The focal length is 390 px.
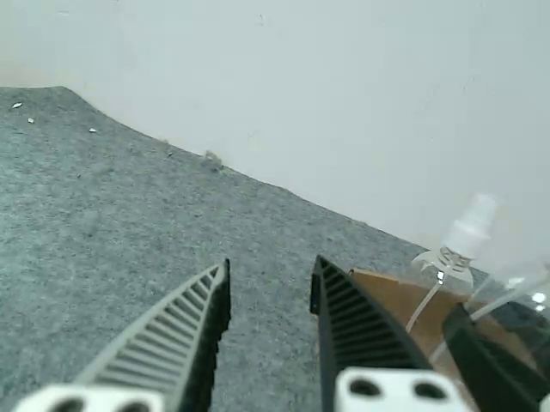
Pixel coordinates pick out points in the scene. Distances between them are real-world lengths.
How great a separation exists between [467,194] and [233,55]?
0.308 m

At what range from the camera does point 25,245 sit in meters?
0.295

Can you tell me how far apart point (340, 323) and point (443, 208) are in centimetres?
40.1

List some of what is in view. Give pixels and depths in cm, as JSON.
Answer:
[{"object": "topped bottle", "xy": [455, 249], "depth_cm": 24.6}, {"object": "box", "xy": [404, 296], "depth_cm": 28.6}]

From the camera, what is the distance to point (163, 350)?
0.086 m

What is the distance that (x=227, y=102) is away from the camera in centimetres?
46.8

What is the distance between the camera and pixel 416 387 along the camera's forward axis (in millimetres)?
71

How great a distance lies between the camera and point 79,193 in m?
0.368

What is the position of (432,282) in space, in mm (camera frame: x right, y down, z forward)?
(105, 50, 259)

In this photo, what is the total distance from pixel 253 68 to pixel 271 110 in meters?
0.050

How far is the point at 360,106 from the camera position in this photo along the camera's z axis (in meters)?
0.429

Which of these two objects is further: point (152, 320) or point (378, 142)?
point (378, 142)

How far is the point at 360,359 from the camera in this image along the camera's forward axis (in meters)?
0.084

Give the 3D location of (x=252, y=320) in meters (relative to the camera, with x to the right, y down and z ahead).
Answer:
(-0.017, 0.086, 0.296)

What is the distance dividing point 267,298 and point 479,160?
279 millimetres

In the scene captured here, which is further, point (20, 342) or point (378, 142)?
point (378, 142)

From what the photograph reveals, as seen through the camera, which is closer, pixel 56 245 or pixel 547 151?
pixel 56 245

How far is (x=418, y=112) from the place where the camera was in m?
0.416
